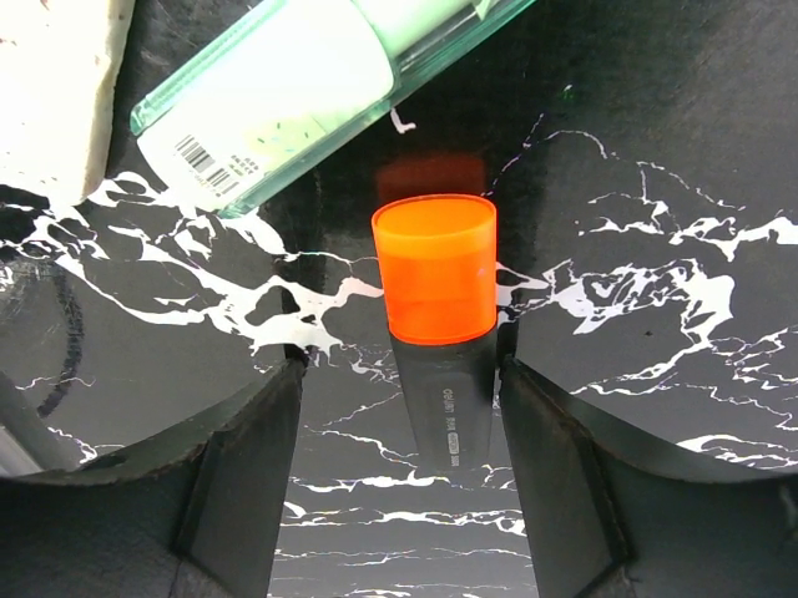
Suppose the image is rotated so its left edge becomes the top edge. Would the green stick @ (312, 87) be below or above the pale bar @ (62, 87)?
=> below
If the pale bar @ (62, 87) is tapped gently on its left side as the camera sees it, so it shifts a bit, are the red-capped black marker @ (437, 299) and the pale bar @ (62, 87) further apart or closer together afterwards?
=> closer together
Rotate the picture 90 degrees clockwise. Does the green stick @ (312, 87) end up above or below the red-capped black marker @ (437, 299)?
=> above
